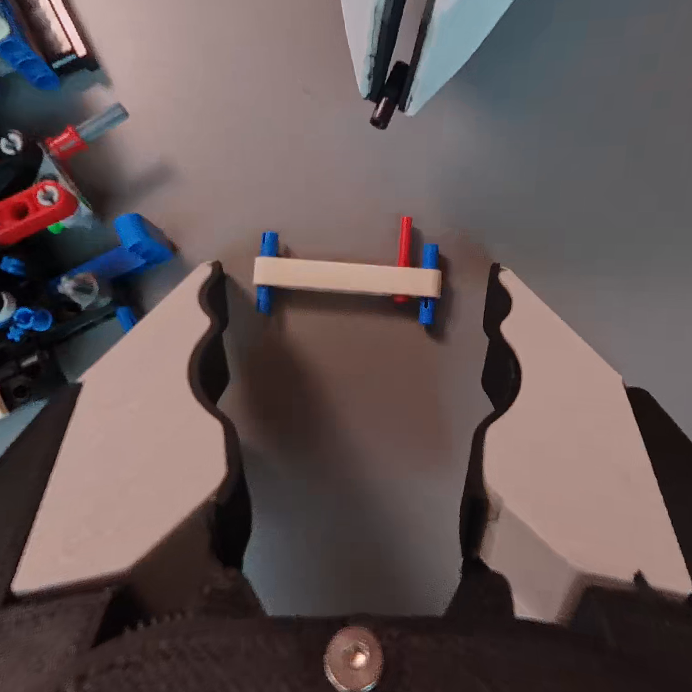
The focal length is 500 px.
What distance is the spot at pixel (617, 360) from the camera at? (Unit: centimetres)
The distance between the lens and the spot at pixel (617, 360) is 15.3 centimetres.
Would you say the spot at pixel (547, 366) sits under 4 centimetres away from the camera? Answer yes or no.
No
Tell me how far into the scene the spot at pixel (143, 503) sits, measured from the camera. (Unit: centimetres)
The spot at pixel (143, 503) sits 7.2 centimetres from the camera.
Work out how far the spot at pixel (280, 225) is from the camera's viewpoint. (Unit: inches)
Along the camera's viewing axis, the spot at pixel (280, 225) is 6.0 inches out.
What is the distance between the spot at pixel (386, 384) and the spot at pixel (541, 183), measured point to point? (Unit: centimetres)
The direct distance between the spot at pixel (386, 384) and the spot at pixel (541, 183) works out to 8.0 centimetres.
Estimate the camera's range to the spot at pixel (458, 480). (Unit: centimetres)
The spot at pixel (458, 480) appears at a camera distance of 15.2 centimetres.
